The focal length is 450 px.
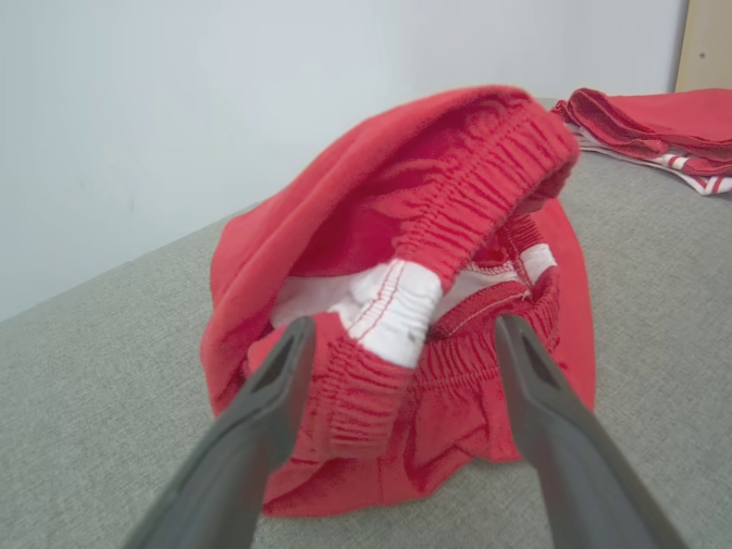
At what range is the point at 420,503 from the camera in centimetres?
15.1

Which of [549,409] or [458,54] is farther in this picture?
[458,54]

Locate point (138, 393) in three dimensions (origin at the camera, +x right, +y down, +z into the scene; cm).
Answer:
(-10.4, 5.5, 20.7)

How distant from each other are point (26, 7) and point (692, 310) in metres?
0.571

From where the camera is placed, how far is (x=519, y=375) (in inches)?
3.41

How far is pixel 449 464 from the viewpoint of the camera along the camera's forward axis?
15.8cm

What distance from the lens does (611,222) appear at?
27.1 centimetres

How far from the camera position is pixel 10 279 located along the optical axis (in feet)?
1.570

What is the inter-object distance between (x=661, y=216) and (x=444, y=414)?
0.694 feet

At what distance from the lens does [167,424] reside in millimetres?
190

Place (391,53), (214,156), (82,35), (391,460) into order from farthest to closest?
1. (391,53)
2. (214,156)
3. (82,35)
4. (391,460)

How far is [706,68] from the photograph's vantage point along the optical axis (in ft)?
3.368

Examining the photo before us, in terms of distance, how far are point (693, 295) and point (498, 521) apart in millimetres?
161

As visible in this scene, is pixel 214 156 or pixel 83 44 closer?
pixel 83 44

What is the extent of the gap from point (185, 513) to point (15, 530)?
0.514 ft

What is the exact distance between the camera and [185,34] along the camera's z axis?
0.504 m

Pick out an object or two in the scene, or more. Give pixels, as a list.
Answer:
- garment (410, 270)

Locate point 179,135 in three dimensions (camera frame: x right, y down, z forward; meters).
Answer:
(-0.208, -0.155, 0.530)
